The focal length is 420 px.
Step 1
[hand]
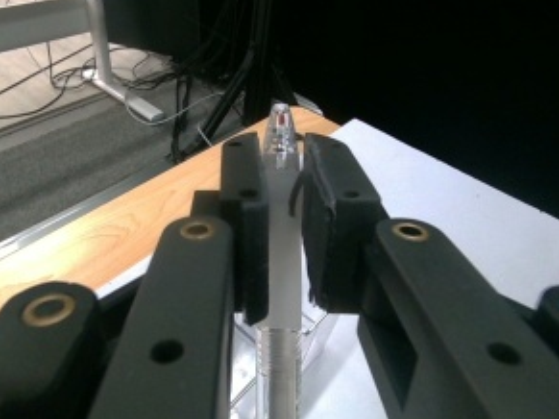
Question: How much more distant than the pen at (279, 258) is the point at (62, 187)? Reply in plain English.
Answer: 1.19 m.

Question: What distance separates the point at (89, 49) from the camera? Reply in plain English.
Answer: I'd estimate 1.98 m.

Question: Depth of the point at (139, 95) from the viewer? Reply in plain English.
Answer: Around 1.77 m.

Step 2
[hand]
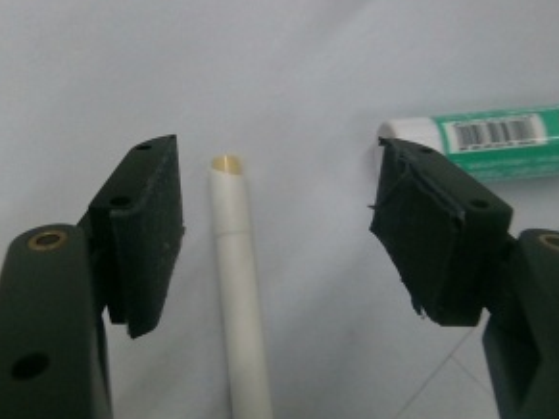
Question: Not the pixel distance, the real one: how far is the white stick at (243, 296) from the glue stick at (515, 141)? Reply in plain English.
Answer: Approximately 0.10 m.

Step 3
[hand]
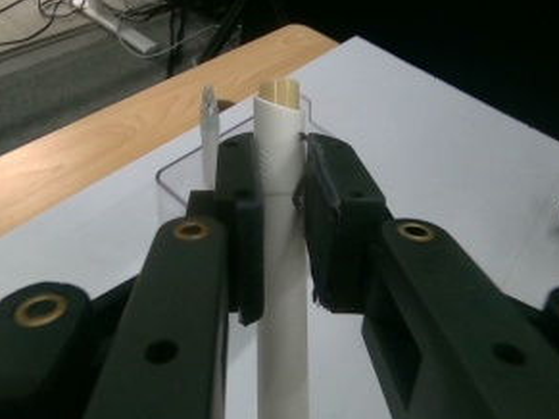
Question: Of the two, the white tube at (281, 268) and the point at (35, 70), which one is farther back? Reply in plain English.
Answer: My answer is the point at (35, 70).

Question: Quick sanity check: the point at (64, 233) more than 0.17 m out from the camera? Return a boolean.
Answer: True

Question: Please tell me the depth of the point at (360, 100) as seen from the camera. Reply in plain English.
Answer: Roughly 0.49 m from the viewpoint.

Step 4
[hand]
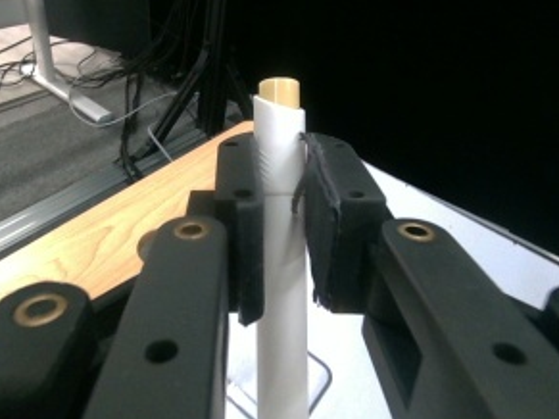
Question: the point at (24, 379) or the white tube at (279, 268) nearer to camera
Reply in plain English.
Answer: The point at (24, 379), I think.

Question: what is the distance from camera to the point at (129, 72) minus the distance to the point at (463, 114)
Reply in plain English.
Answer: By about 0.71 m.

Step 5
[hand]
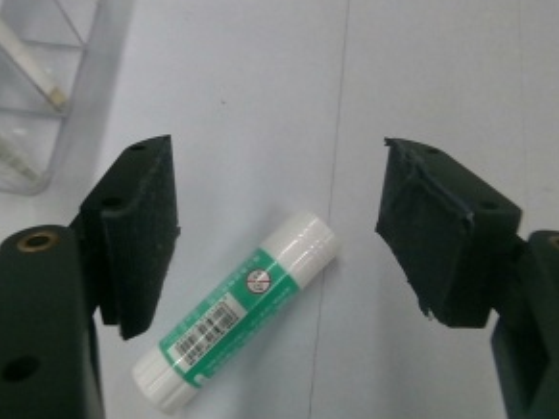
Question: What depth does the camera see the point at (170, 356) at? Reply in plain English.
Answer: The camera is 0.16 m from the point at (170, 356).

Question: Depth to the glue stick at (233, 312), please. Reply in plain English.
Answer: Maybe 0.16 m.

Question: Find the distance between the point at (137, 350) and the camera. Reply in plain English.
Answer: The camera is 0.18 m from the point at (137, 350).

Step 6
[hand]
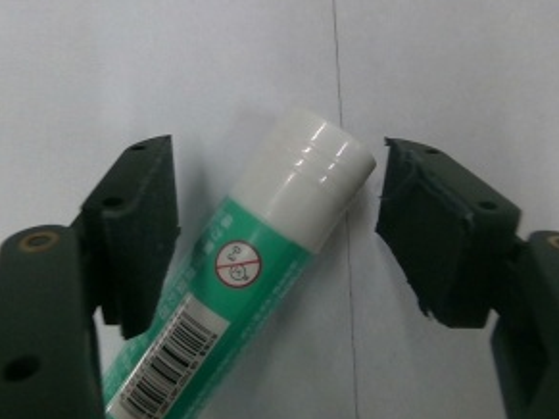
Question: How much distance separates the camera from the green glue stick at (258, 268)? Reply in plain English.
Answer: Somewhere near 0.09 m.

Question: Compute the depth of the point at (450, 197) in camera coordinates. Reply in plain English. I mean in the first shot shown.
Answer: I'd say 0.49 m.

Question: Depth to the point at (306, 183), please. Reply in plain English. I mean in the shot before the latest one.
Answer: The depth is 0.20 m.

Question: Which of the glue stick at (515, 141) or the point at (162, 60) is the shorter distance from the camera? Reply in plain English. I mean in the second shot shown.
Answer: The glue stick at (515, 141) is nearer the lens.

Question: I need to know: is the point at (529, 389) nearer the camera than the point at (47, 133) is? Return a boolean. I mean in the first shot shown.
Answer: True

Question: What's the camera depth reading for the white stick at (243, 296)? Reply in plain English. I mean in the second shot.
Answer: That's 0.14 m.

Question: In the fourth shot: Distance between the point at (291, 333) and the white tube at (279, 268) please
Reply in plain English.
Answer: That's roughly 0.02 m.

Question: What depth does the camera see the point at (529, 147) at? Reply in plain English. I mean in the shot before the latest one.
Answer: The depth is 0.21 m.

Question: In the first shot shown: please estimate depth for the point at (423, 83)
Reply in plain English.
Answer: I'd estimate 1.18 m.

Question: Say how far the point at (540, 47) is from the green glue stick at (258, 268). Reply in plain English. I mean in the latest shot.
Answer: ~0.10 m

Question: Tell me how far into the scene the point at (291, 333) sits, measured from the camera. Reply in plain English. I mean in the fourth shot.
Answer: Looks like 0.11 m.

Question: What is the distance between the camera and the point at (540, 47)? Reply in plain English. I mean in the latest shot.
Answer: The point at (540, 47) sits about 0.11 m away.

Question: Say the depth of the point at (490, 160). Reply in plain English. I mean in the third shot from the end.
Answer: Roughly 1.05 m.

